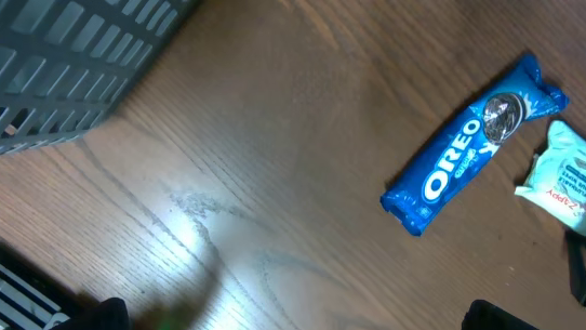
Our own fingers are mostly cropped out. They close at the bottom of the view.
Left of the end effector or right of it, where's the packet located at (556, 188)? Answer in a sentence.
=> Compared with the jaws, the packet located at (556, 188) is off to the right.
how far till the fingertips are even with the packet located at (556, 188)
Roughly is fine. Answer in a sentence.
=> In the pointing direction, the distance still to close between the jaws and the packet located at (556, 188) is 0.25 metres.
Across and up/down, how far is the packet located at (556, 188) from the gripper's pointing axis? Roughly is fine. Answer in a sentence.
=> To line the gripper up with the packet located at (556, 188) in its own frame, it should move 0.27 metres to the right and 0.08 metres down.
